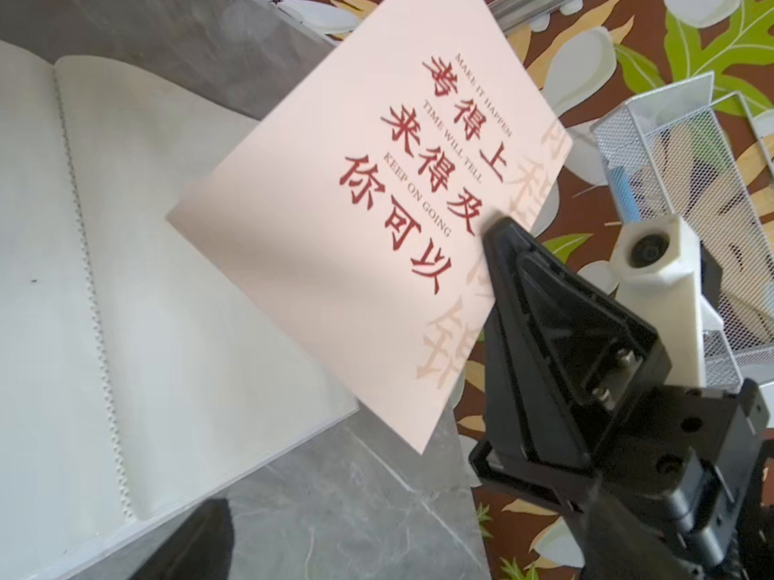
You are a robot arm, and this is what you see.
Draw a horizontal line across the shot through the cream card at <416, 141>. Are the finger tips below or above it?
below
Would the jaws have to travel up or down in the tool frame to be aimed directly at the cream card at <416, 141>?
up
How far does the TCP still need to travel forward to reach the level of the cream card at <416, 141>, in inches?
3.6
